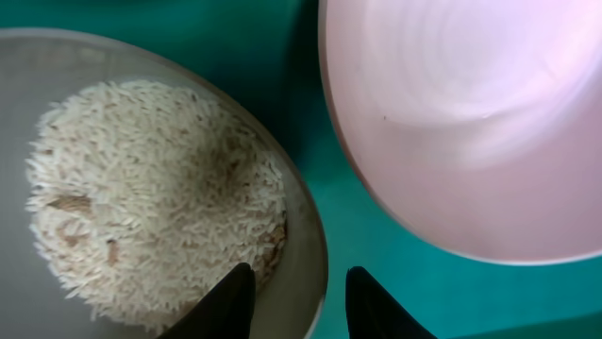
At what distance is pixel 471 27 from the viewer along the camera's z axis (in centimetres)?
9.9

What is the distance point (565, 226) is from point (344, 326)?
0.106 metres

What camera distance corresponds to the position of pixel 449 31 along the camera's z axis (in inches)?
3.91

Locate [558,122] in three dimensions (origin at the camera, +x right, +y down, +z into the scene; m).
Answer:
(0.093, -0.017, 0.109)

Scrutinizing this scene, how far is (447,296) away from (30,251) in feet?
0.585

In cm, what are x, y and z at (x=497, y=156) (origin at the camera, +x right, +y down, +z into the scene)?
(7.3, -0.5, 11.2)

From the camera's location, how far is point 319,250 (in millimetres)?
98

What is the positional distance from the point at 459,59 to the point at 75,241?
0.152 metres

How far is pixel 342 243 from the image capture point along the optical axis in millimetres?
136

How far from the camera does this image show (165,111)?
10.4cm

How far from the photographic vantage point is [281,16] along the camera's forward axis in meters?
0.103

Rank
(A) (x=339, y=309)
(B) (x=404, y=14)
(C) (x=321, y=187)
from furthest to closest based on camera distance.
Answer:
(A) (x=339, y=309) > (C) (x=321, y=187) > (B) (x=404, y=14)

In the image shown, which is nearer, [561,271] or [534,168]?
[534,168]

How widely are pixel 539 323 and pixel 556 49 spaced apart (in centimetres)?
13.9

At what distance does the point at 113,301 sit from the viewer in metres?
0.119

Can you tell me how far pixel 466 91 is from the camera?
0.107 metres

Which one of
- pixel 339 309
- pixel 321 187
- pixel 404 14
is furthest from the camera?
pixel 339 309

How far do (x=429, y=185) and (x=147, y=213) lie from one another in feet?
0.324

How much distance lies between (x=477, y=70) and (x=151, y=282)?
14.2cm

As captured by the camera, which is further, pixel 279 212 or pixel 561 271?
pixel 561 271

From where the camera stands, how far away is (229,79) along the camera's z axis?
0.110m

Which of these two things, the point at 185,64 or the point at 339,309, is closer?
the point at 185,64

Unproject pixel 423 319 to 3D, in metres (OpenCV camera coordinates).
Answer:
(0.062, 0.077, 0.155)
